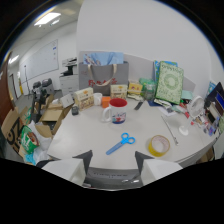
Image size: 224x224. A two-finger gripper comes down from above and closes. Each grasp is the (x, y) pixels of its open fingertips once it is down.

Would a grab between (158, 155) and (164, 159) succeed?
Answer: No

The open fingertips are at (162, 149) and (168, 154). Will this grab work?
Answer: Yes

